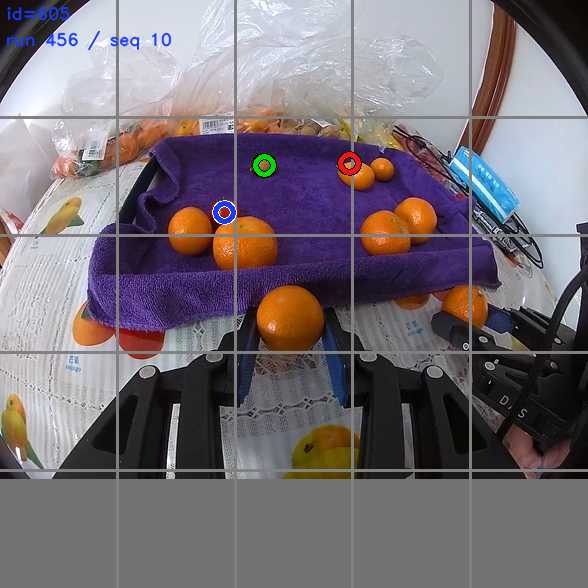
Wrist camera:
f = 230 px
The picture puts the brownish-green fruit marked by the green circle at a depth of 0.22m.
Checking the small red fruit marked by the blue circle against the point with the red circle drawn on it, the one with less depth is the small red fruit marked by the blue circle.
